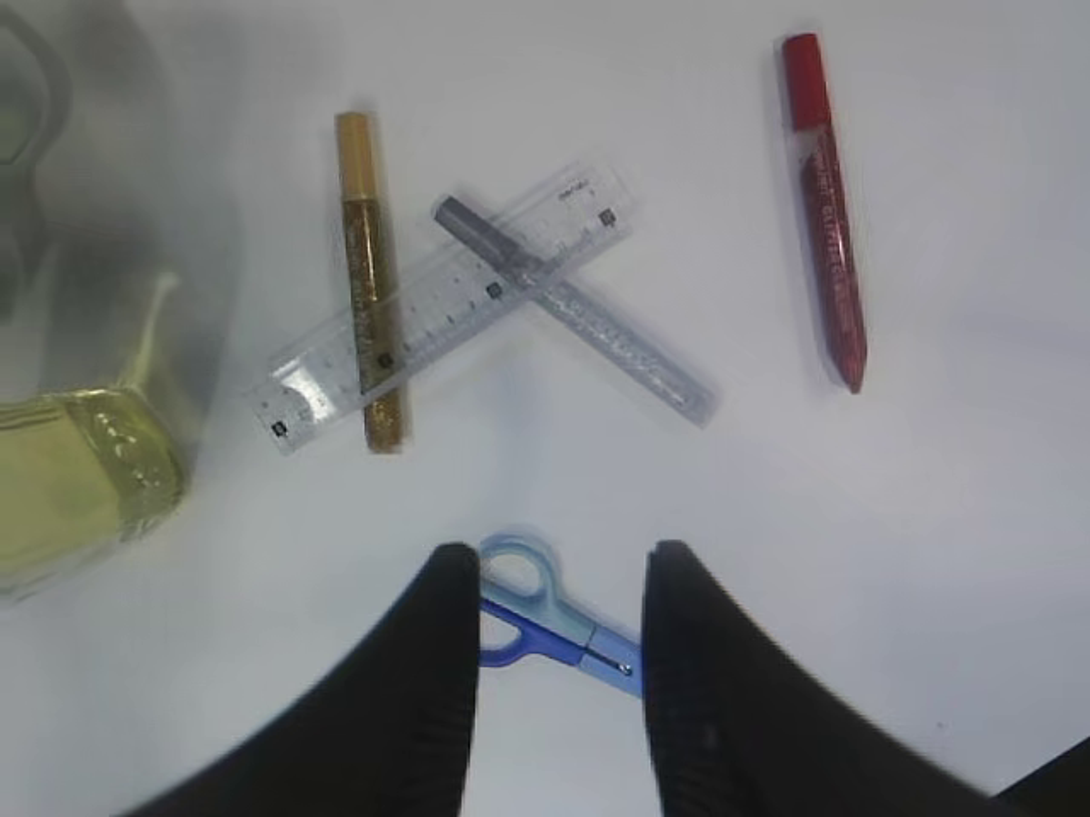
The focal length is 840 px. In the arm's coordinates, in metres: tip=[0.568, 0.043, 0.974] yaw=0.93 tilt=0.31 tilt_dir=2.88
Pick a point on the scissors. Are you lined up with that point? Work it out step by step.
Scissors: pixel (562, 634)
Going straight down, the gripper lands at: (616, 417)
Offset right in the image ≈ -0.019 m
Offset up in the image ≈ -0.085 m
Image right, in the arm's axes = (cos(yaw), sin(yaw)) = (cos(0.93), sin(0.93)) = (0.598, 0.802)
Image up, in the arm's axes = (-sin(yaw), cos(yaw)) = (-0.802, 0.598)
Move = offset right · image right + offset up · image up = -0.019 · (0.598, 0.802) + (-0.085) · (-0.802, 0.598) = (0.057, -0.066) m
New position = tip + move = (0.568, 0.043) + (0.057, -0.066) = (0.625, -0.023) m
Distance to move = √(0.057² + (-0.066)²) = 0.087 m
Lined up (within 0.02 m)? 0.087 ≥ 0.02, so no
